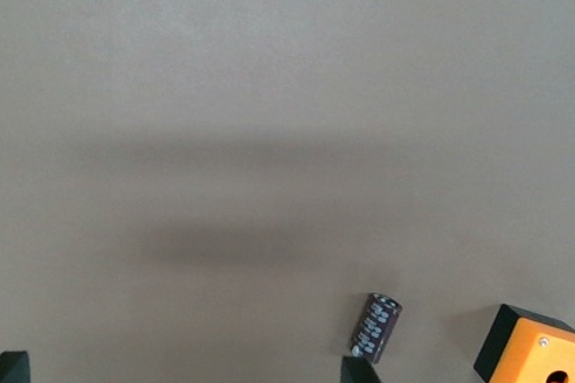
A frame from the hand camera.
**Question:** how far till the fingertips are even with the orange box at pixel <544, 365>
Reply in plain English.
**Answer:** Counting only the direction the gripper points, the orange box at pixel <544, 365> is ahead of the jaw tips by 28.8 cm.

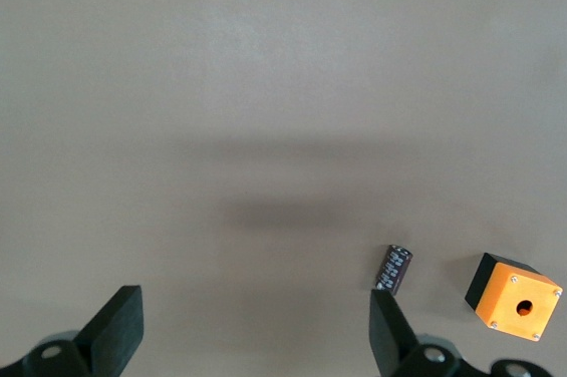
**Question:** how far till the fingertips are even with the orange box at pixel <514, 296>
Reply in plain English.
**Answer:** Counting only the direction the gripper points, the orange box at pixel <514, 296> is ahead of the jaw tips by 29.7 cm.

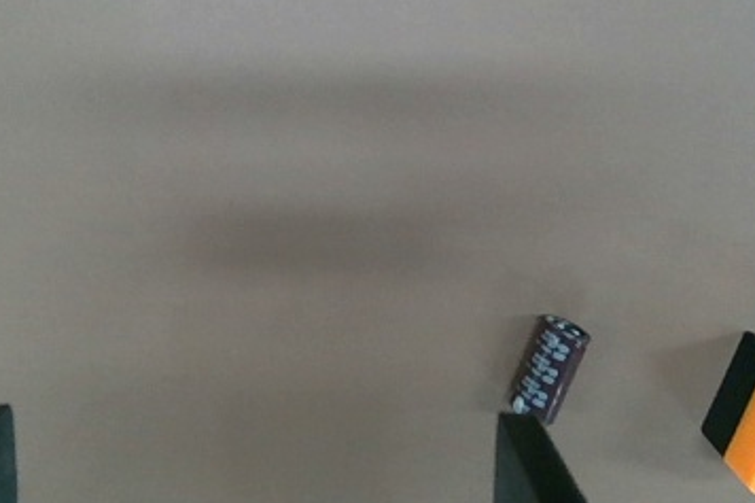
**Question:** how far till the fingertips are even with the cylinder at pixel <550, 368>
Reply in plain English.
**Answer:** Counting only the direction the gripper points, the cylinder at pixel <550, 368> is ahead of the jaw tips by 32.2 cm.

